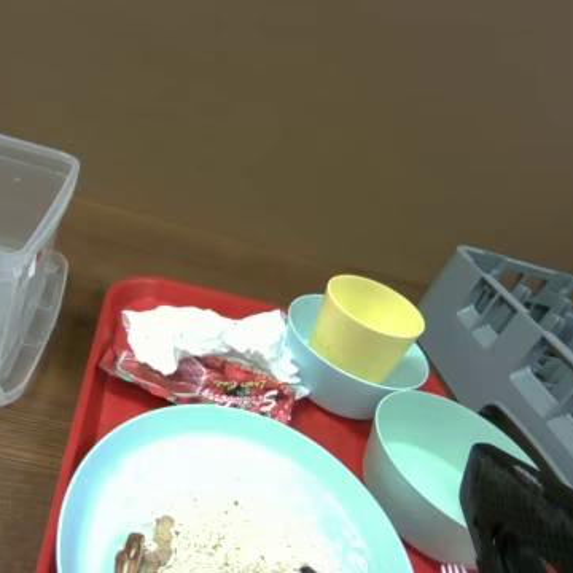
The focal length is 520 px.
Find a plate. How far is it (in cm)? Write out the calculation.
Pixel: (202, 460)
Opposite edges: (69, 488), (363, 488)
Apparent size = 363 − 69 = 294 px
Real size ≈ 16.9 cm
Distance from the camera = focal length × real size ÷ apparent size = 520 × 16.9 ÷ 294 = 29.9 cm
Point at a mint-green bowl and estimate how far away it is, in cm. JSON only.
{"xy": [425, 435], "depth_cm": 37.5}
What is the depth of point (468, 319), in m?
0.490
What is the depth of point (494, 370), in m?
0.440
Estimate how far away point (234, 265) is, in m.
0.573
